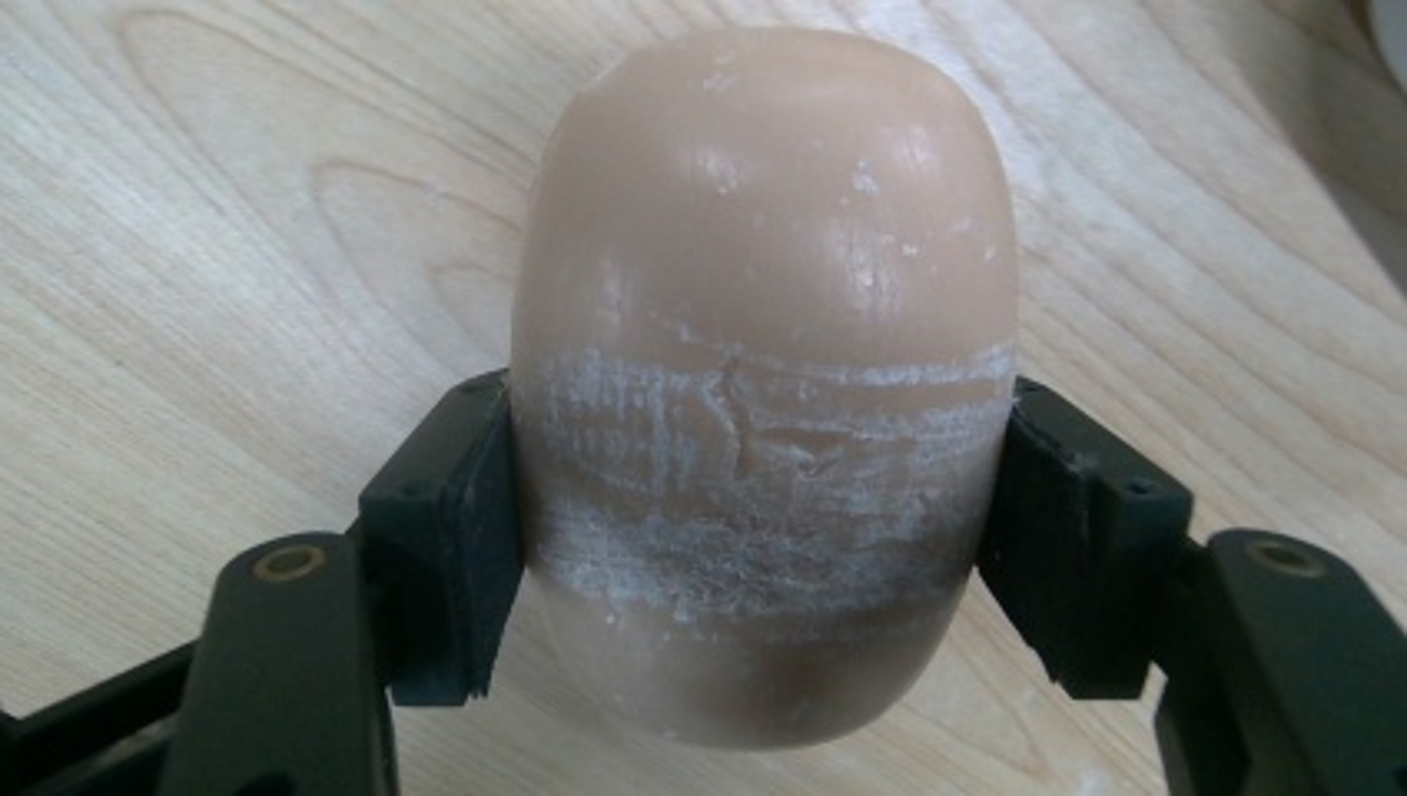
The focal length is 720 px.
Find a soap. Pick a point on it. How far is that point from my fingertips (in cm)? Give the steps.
Where the fingertips would meet: pixel (759, 439), depth ≈ 11.2 cm
Soap: pixel (764, 349), depth ≈ 6.7 cm
Forward = object depth - fingertip depth = 6.7 - 11.2 = -4.5 cm
Right of the fingertips ≈ -0.3 cm
Down from the fingertips ≈ -1.1 cm
Straight-line distance = sqrt(forward^2 + right^2 + down^2) = sqrt((-4.5)^2 + (-0.3)^2 + (-1.1)^2) = 4.6 cm
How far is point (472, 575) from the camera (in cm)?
7.0
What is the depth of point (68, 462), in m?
0.120
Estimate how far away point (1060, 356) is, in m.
0.116
